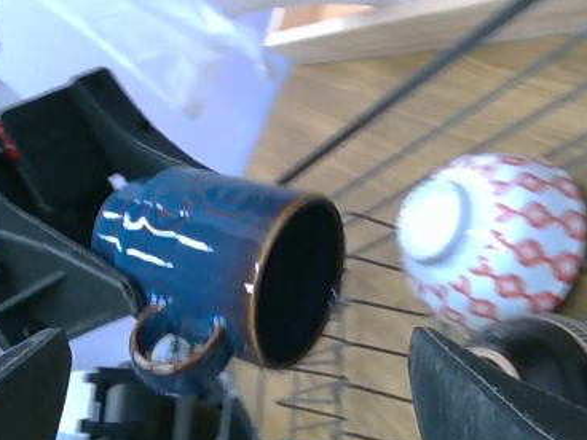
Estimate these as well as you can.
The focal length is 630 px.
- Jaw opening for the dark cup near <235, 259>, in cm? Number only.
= 7.4
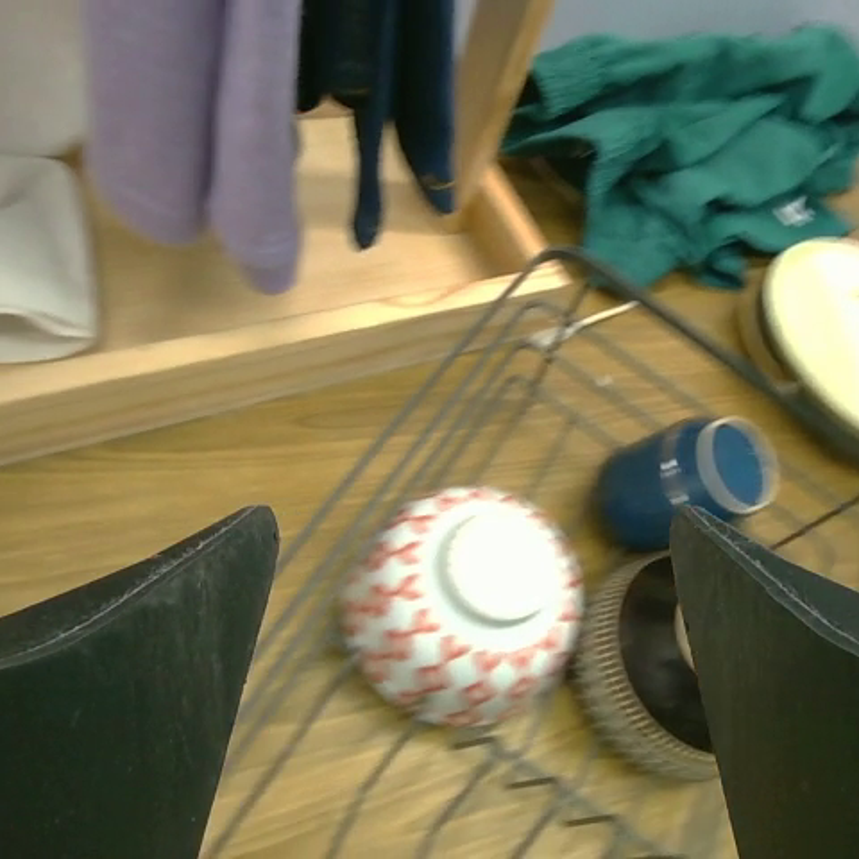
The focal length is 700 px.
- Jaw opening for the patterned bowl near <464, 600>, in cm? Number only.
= 10.2
